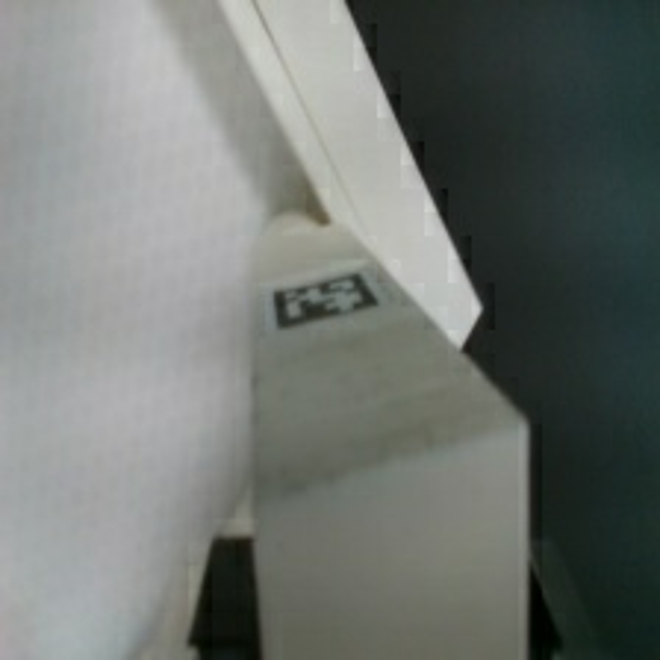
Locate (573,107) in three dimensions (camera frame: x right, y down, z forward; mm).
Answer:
(99, -51, 195)

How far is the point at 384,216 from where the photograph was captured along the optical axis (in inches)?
6.15

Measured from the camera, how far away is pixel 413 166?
0.513ft

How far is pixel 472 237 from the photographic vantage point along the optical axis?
0.194 m

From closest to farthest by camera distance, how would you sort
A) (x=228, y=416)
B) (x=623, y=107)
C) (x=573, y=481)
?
1. (x=228, y=416)
2. (x=623, y=107)
3. (x=573, y=481)

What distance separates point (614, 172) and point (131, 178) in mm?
196

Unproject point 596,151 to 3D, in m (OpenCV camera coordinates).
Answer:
(0.112, -0.042, 0.200)

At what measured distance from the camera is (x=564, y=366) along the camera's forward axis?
0.691ft

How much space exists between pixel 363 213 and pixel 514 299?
0.083m

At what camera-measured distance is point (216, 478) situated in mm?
181

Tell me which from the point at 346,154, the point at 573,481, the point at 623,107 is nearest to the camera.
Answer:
the point at 346,154

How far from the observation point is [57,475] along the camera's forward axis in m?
0.169

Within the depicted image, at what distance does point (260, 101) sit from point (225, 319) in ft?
0.153

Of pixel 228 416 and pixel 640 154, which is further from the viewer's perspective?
pixel 640 154

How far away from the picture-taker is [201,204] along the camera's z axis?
167 mm

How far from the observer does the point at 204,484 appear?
0.591 ft

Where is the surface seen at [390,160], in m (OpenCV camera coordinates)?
(0.018, -0.031, 0.154)

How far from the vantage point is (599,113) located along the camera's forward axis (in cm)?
19.7

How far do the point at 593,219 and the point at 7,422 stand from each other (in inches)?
9.27

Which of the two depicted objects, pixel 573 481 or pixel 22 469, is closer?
pixel 22 469

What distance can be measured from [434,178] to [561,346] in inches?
2.98

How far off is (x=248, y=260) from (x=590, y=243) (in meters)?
0.148
